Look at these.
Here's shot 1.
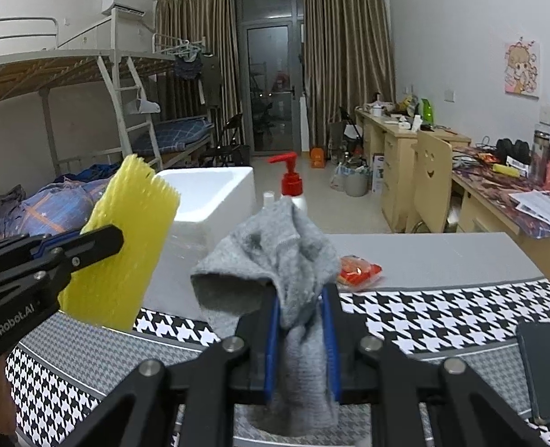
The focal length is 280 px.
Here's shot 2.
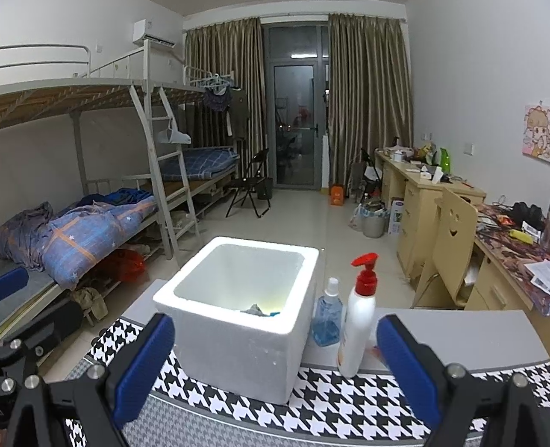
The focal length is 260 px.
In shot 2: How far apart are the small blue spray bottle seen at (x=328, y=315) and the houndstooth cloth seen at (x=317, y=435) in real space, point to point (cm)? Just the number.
18.6
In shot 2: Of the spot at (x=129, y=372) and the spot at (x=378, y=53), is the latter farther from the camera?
Yep
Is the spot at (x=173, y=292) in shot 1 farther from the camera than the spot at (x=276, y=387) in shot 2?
Yep
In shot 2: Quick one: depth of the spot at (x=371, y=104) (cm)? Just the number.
320.0
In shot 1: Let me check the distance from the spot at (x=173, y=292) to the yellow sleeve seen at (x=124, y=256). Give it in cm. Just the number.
19.3
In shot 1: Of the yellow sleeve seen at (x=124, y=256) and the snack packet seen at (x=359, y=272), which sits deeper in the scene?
snack packet
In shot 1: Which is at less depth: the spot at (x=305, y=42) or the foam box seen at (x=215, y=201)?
foam box seen at (x=215, y=201)
